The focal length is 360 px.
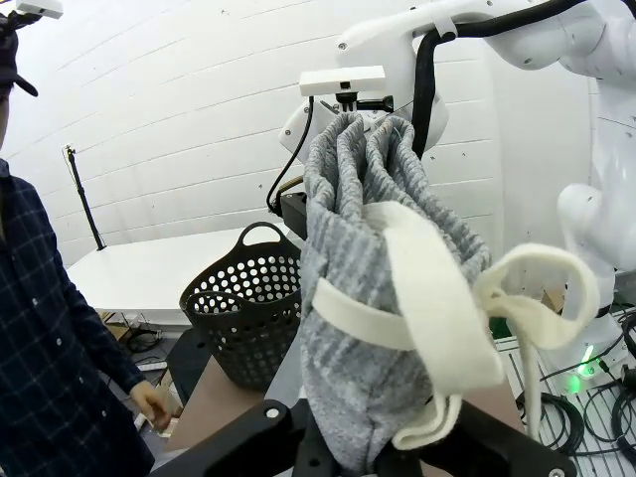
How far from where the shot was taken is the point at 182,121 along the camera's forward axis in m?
1.61

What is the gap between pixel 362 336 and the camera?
7.5 cm

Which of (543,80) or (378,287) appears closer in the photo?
(378,287)

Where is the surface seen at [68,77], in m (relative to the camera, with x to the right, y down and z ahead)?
(-1.406, -0.936, 1.527)

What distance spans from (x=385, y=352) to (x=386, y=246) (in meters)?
0.02

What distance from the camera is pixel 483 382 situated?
0.06 metres

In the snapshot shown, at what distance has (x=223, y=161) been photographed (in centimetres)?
165.9

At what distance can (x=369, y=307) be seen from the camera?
0.07 m

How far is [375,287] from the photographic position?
0.07 metres

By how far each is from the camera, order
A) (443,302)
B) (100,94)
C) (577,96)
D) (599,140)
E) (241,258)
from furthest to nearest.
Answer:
(100,94)
(577,96)
(241,258)
(599,140)
(443,302)

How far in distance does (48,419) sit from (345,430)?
1.723 ft

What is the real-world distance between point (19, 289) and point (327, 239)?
0.52 meters

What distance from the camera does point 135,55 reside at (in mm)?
1480

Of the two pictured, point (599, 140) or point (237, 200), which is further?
point (237, 200)

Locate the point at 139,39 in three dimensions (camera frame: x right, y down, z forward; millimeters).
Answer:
(-888, -1019, 1444)

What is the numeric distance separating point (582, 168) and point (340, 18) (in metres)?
1.35

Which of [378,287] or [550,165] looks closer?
[378,287]

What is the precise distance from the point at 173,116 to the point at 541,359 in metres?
1.77

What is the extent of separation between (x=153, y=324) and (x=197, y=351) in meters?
1.07

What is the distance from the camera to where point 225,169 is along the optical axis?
167.4 cm

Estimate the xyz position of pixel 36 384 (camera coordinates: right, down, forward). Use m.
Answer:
(-0.394, 0.198, 0.365)

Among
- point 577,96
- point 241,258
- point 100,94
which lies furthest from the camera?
point 100,94

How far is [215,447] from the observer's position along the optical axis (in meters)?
0.08
